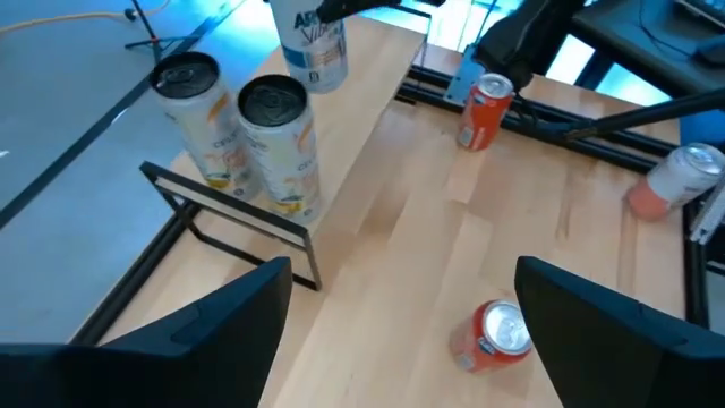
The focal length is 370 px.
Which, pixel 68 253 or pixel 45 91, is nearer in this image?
pixel 68 253

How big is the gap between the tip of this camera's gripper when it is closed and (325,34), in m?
0.253

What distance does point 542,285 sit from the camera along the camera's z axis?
3.54 inches

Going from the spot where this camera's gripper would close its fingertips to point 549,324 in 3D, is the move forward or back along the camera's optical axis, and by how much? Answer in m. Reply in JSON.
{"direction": "back", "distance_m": 0.022}

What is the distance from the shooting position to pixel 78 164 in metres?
1.636

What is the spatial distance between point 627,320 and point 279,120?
0.803 feet

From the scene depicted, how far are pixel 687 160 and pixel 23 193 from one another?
218.7 centimetres

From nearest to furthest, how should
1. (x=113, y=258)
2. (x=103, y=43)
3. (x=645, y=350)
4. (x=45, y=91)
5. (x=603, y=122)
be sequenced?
(x=645, y=350)
(x=603, y=122)
(x=113, y=258)
(x=45, y=91)
(x=103, y=43)

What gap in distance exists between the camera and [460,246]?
550 millimetres

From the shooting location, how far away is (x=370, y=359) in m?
0.466

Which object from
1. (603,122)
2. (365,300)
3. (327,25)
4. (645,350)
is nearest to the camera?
(645,350)

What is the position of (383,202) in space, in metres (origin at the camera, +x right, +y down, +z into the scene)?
(0.028, -0.009, 0.586)

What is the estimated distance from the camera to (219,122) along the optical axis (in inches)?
12.10

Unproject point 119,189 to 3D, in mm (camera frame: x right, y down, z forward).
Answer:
(-1069, -78, 1577)

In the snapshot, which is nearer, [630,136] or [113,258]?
[630,136]

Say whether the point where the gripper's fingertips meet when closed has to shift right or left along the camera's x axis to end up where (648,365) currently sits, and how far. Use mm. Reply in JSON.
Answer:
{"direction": "right", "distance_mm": 37}

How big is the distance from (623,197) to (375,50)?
1.550ft

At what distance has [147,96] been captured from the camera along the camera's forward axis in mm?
1860

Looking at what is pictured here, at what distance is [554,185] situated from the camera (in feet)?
2.012

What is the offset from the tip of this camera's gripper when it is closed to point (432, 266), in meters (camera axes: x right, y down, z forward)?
(0.086, 0.067, 0.423)

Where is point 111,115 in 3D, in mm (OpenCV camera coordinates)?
(-1255, -458, 1792)

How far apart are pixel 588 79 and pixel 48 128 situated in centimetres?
236.2

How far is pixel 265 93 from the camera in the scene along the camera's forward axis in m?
0.280

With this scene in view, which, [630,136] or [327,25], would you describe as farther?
[630,136]

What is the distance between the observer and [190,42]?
6.802 feet

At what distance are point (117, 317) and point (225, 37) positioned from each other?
79.98 inches

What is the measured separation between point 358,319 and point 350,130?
0.248m
